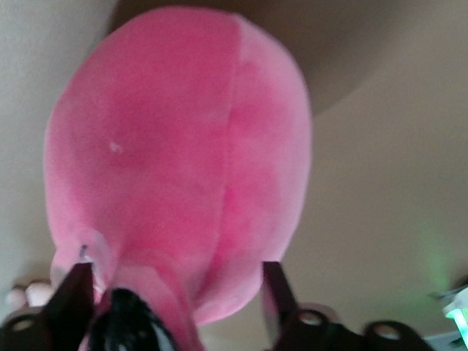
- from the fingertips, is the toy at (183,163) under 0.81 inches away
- No
